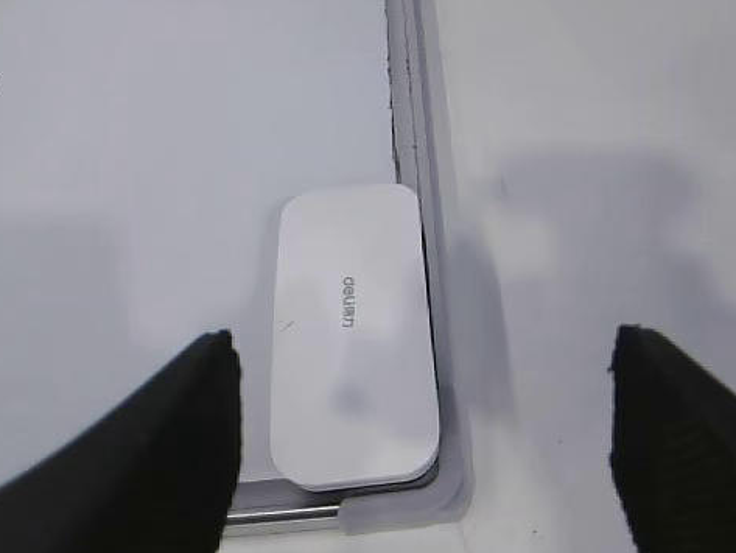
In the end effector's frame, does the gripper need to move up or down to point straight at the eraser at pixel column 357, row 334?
Down.
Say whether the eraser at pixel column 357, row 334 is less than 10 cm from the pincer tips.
Nope.
